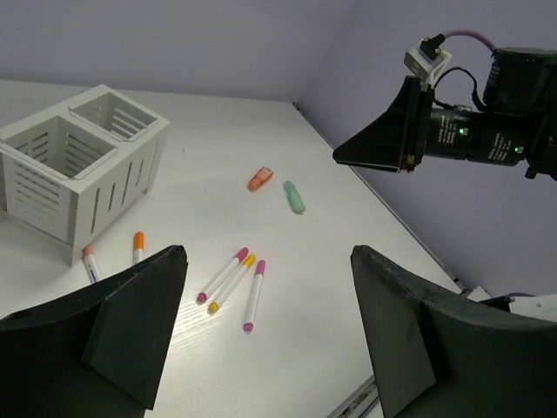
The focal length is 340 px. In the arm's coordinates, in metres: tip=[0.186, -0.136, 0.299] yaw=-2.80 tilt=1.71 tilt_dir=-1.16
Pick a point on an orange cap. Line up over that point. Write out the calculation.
Orange cap: at (140, 239)
Where the gripper would land: below the image
Gap right in the image ≈ -0.071 m
Gap up in the image ≈ 0.224 m
Image right, in the arm's axes = (cos(yaw), sin(yaw)) = (cos(-2.80), sin(-2.80)) = (-0.942, -0.335)
Image up, in the arm's axes = (-sin(yaw), cos(yaw)) = (0.335, -0.942)
Move = gap right * image right + gap up * image up = -0.071 * (-0.942, -0.335) + 0.224 * (0.335, -0.942) = (0.142, -0.187) m
New position = tip + move = (0.186, -0.136) + (0.142, -0.187) = (0.328, -0.323) m
Length of the move = sqrt(0.142^2 + (-0.187)^2) = 0.235 m
Lined up before the move (within 0.02 m)? 0.235 >= 0.02, so no
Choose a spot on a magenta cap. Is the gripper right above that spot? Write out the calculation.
Magenta cap: at (242, 252)
Where the gripper would land: below the image
Gap right in the image ≈ 0.077 m
Gap up in the image ≈ 0.255 m
Image right, in the arm's axes = (cos(yaw), sin(yaw)) = (cos(-2.80), sin(-2.80)) = (-0.942, -0.335)
Image up, in the arm's axes = (-sin(yaw), cos(yaw)) = (0.335, -0.942)
Move = gap right * image right + gap up * image up = 0.077 * (-0.942, -0.335) + 0.255 * (0.335, -0.942) = (0.013, -0.266) m
New position = tip + move = (0.186, -0.136) + (0.013, -0.266) = (0.199, -0.402) m
Length of the move = sqrt(0.013^2 + (-0.266)^2) = 0.266 m
Lined up (within 0.02 m)? 0.266 >= 0.02, so no
